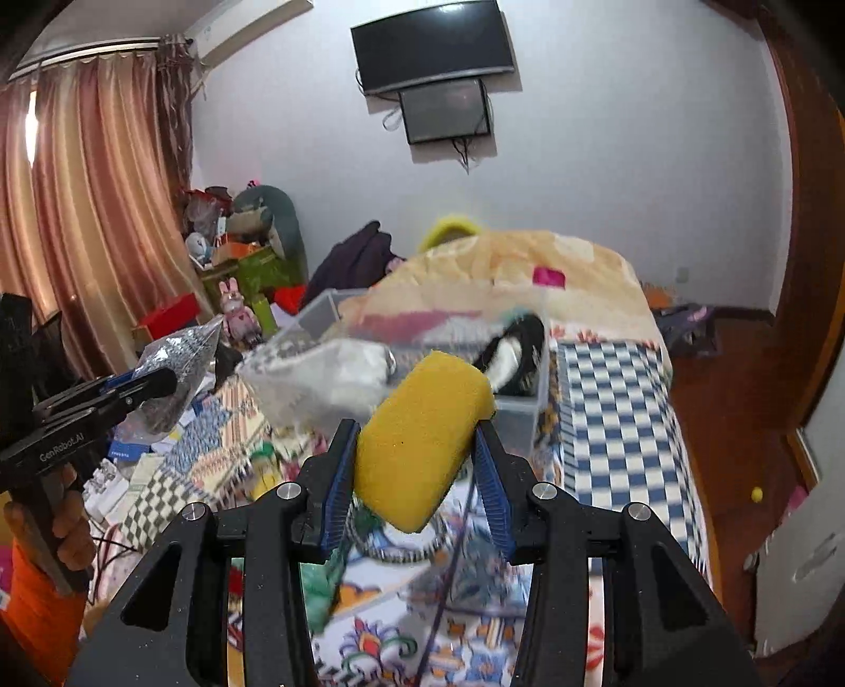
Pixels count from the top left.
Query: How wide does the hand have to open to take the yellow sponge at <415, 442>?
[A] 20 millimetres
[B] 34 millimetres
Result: B
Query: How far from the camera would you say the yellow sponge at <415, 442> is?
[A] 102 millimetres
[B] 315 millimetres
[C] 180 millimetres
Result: A
